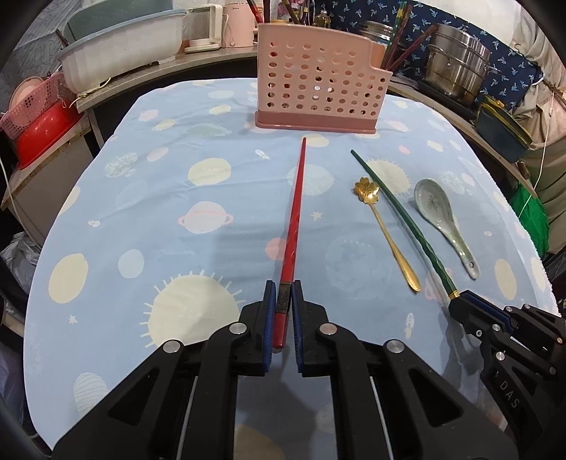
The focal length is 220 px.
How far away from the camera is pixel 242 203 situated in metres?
0.19

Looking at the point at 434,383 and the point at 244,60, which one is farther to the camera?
the point at 244,60

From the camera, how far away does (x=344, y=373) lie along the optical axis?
51mm

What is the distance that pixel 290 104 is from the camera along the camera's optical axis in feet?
0.82

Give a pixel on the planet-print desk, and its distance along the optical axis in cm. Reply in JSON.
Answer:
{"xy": [177, 198], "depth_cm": 18.4}

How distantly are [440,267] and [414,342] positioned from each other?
6.6cm

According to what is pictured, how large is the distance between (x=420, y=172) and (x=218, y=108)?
12.58 inches

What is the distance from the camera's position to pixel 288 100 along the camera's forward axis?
24.7 cm

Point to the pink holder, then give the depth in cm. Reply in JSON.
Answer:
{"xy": [318, 81], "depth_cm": 22.6}

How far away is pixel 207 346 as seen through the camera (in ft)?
0.20

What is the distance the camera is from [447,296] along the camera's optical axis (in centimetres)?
14.1

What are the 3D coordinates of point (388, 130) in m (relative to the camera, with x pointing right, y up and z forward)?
(0.177, 0.168, 0.309)

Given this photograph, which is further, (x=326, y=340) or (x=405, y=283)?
(x=405, y=283)

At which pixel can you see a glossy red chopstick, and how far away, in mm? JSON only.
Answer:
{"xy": [295, 212], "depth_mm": 176}

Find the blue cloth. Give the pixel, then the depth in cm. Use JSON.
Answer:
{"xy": [159, 219], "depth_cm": 16.8}

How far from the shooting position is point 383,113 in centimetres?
35.3

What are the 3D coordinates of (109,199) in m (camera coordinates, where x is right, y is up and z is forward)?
(-0.188, 0.033, 0.178)

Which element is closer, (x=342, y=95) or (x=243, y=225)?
(x=243, y=225)

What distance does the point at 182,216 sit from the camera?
17.2 cm

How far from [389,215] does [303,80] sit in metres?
0.19

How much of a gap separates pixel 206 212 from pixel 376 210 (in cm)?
15.6
